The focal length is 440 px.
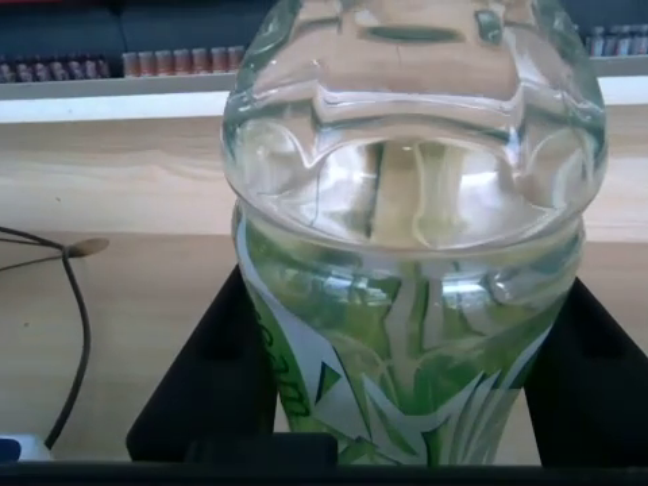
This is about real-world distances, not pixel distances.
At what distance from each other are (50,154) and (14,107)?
0.414 feet

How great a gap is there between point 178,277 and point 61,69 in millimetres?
1741

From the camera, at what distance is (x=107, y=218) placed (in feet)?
1.856

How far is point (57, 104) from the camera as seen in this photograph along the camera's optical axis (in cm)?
41.0

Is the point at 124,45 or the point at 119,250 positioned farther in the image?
the point at 124,45

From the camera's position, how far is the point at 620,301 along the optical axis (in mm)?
328

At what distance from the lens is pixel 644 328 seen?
11.78 inches

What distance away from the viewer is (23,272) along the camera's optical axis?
19.88 inches

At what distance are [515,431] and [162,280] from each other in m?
0.346

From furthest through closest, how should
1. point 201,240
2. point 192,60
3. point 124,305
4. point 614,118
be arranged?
point 192,60 > point 201,240 > point 124,305 > point 614,118

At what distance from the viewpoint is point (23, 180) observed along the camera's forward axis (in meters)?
0.573

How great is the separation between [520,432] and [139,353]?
0.278m

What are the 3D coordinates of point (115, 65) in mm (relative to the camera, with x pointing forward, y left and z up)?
(1924, 862, 741)

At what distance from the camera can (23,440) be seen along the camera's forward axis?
0.675 feet

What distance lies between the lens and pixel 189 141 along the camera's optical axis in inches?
19.11

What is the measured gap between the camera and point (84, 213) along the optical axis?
0.572 m

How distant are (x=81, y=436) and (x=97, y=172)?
0.338 meters

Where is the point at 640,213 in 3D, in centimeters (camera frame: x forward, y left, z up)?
(37.2, -28.4, 2.6)

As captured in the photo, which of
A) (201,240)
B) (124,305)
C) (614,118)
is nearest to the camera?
(614,118)

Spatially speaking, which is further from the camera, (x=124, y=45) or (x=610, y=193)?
(x=124, y=45)

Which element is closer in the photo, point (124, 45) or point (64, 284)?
point (64, 284)

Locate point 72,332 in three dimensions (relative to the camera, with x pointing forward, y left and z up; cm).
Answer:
(39.1, 21.0, -7.6)

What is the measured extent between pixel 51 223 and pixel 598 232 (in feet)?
2.071
